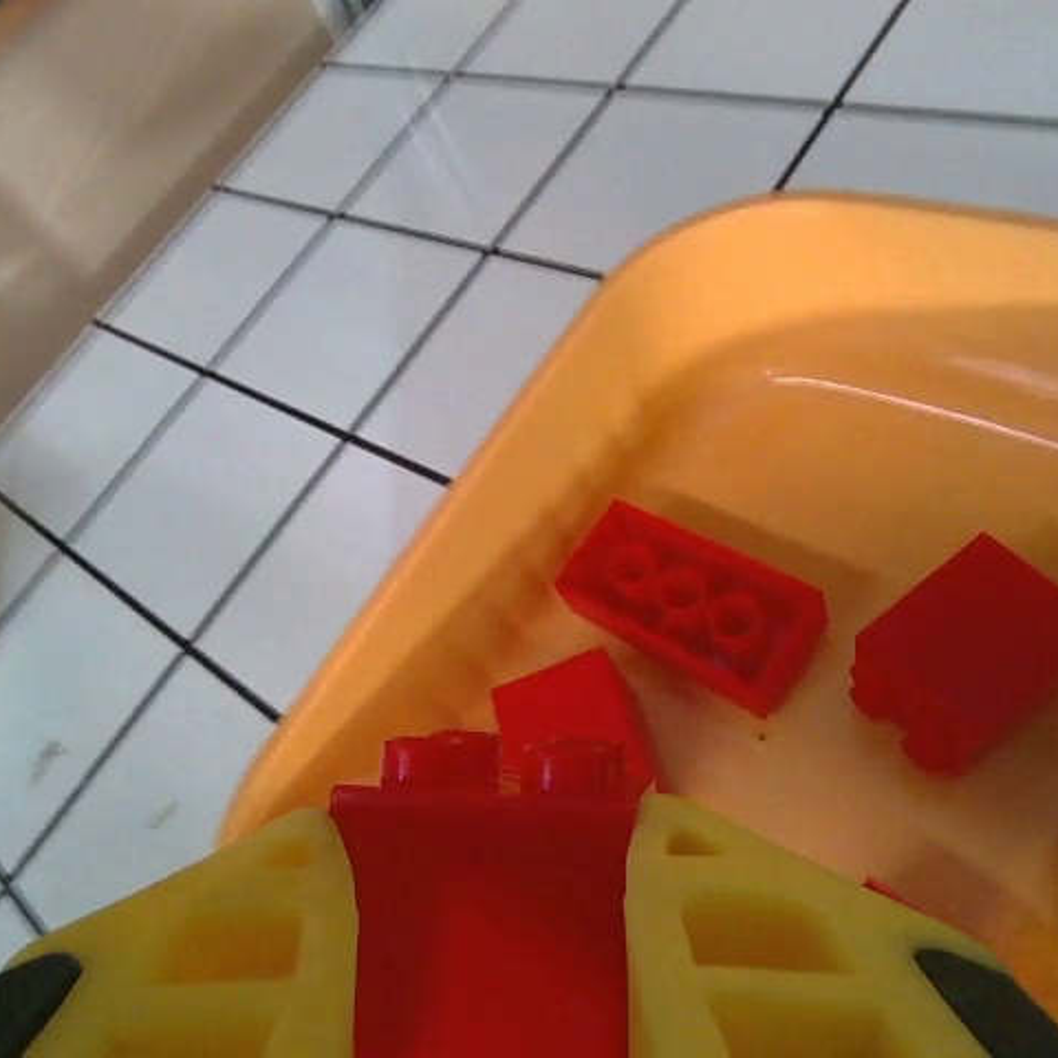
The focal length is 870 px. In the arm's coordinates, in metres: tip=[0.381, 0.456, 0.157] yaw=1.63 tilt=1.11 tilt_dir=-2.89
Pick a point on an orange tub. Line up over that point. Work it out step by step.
Orange tub: pixel (490, 444)
Spot straight below the gripper: (485, 859)
Gap right in the picture ≈ -0.024 m
Gap up in the picture ≈ 0.122 m
Picture right, in the arm's axes = (cos(yaw), sin(yaw)) = (cos(1.63), sin(1.63)) = (-0.059, 0.998)
Picture up, in the arm's axes = (-sin(yaw), cos(yaw)) = (-0.998, -0.059)
Move = gap right * picture right + gap up * picture up = -0.024 * (-0.059, 0.998) + 0.122 * (-0.998, -0.059) = (-0.120, -0.031) m
New position = tip + move = (0.381, 0.456) + (-0.120, -0.031) = (0.261, 0.425) m
Length of the move = sqrt((-0.120)^2 + (-0.031)^2) = 0.124 m
Already lined up (within 0.02 m)? 0.124 >= 0.02, so no
